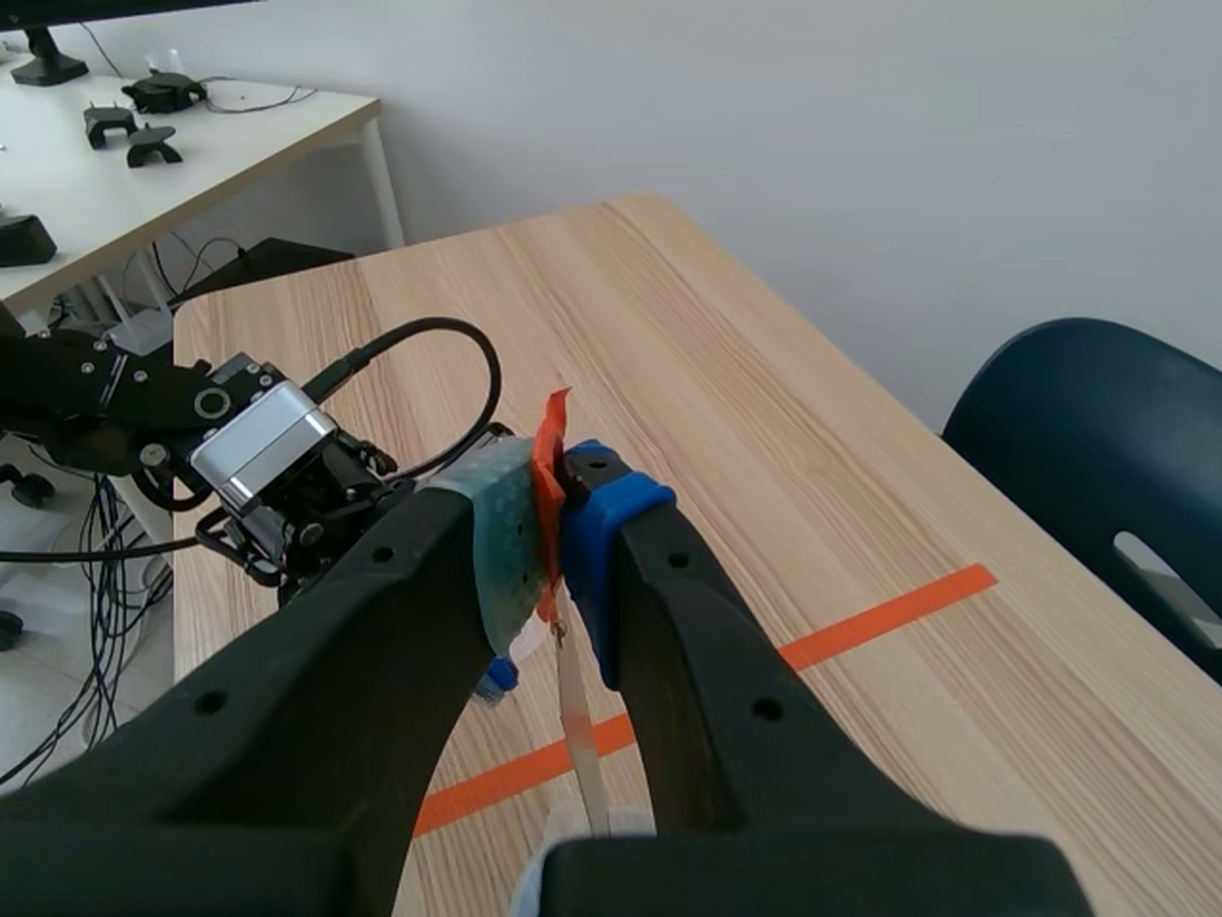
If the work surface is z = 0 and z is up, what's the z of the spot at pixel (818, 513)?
0.0 cm
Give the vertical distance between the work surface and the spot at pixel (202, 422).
21.5 cm
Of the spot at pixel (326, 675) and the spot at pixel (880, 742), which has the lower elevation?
the spot at pixel (880, 742)
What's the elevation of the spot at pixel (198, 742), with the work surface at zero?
37.4 cm
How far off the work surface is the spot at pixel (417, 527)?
35.9 cm
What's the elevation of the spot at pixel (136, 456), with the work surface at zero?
20.8 cm
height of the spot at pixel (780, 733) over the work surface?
36.8 cm
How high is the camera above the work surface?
43.0 cm
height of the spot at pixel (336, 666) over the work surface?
36.6 cm
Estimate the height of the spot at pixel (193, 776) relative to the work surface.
37.5 cm
